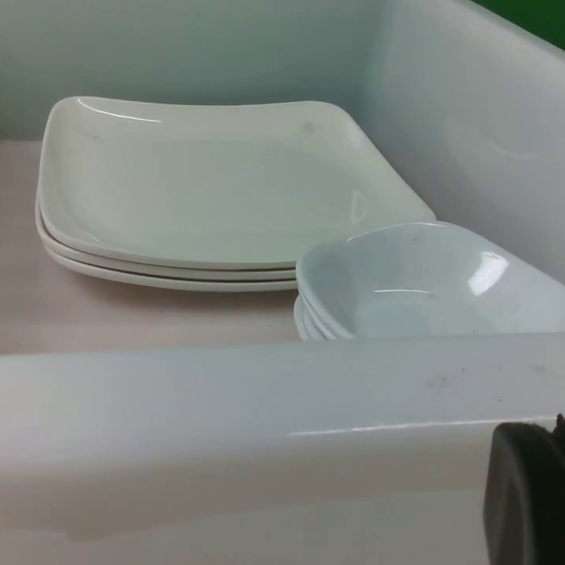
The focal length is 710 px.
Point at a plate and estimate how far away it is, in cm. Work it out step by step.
Position in the image: (188, 187)
Endpoints: (39, 181), (409, 189)
Span in the image = √((409 − 39)² + (189 − 181)²) = 370 px
True span ≈ 23.5 cm
Distance from the camera = focal length × true span ÷ span in the image = 710 × 23.5 ÷ 370 = 45.1 cm
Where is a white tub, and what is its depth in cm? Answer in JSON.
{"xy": [262, 450], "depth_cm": 13.1}
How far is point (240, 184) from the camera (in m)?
0.50
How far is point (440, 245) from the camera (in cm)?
38.7
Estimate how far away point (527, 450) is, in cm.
10.5
